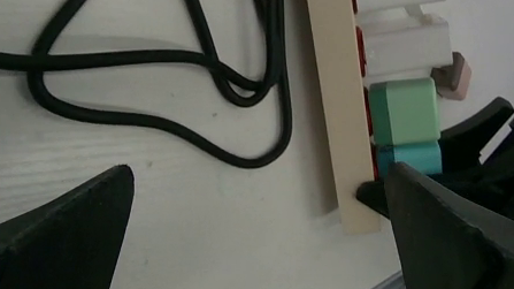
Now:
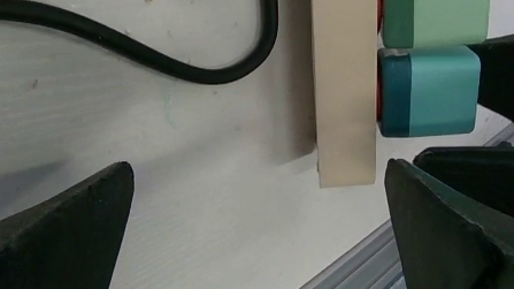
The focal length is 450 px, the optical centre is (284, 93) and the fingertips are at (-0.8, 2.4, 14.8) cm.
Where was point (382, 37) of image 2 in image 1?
[373, 138]
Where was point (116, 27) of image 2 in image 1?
[194, 130]
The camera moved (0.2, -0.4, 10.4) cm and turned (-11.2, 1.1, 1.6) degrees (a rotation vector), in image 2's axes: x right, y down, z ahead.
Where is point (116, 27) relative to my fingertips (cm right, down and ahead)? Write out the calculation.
Same point in image 1: (194, 130)
Lens distortion: small
Corrected for the turn = (194, 130) rotated by (11.2, -1.1, -1.6) degrees = (185, 44)
Parallax in x = 185 − 116 = 69 px
Pixels from centre = 185 − 284 = -99 px
Depth = (focal length × move right − pixels from centre × move ahead) / parallax = (450 × 0.2 − (-99) × 10.4) / 69 = (90 − (-1029.6)) / 69 = 1119.6 / 69 = 16.2 cm
Right of the camera = (x − centre x) × depth / focal length = (116 − 284) × 16.2 / 450 = -6.0 cm
Down from the camera = (y − centre y) × depth / focal length = (27 − 93) × 16.2 / 450 = -2.4 cm
Offset = (right, down, depth) − fingertips = (-6.0, -2.4, 16.2) − (-0.8, 2.4, 14.8) = (-5.2, -4.8, 1.4) cm
Would the fingertips close on that exact spot? no
